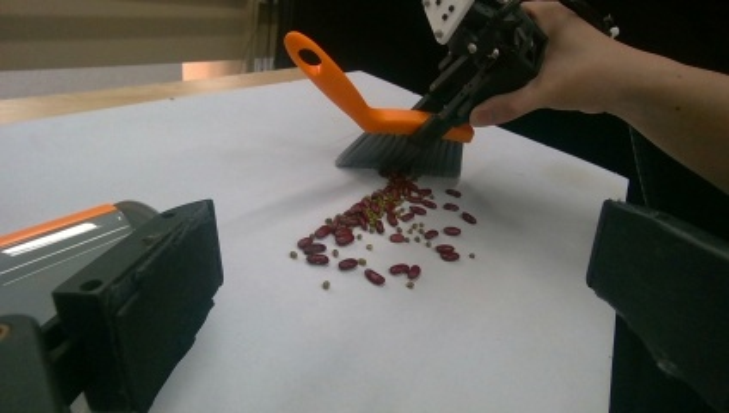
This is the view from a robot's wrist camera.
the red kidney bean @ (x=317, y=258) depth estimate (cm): 26.5
